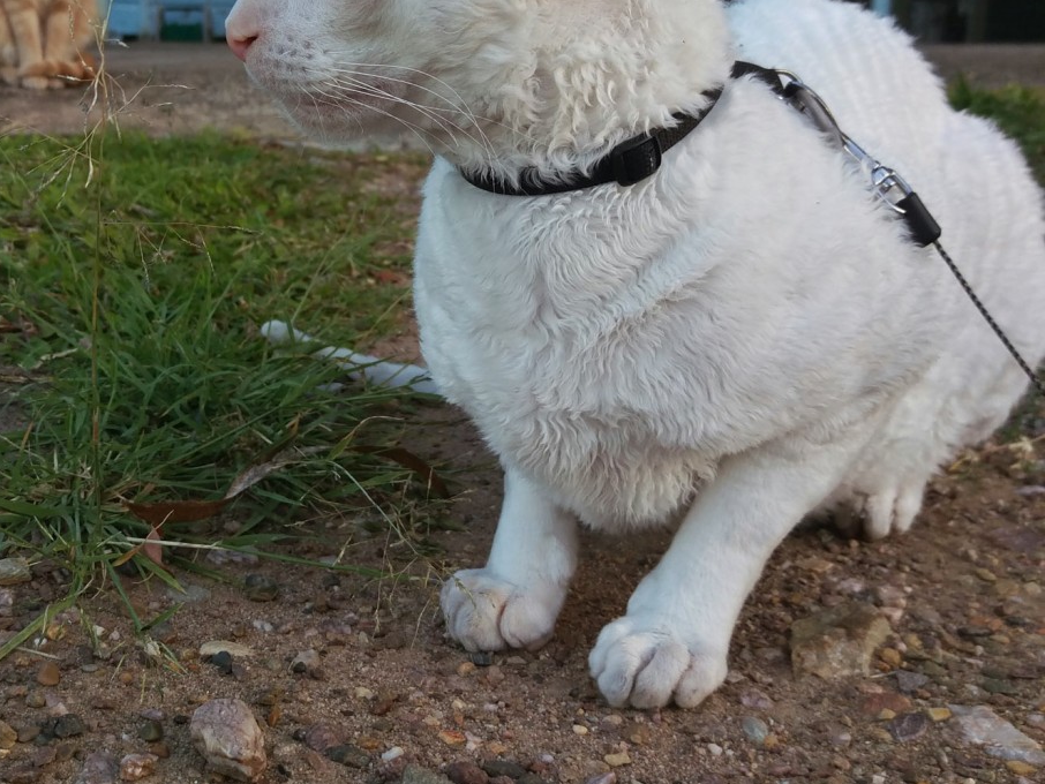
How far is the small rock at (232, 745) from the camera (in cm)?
44.4
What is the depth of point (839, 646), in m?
0.548
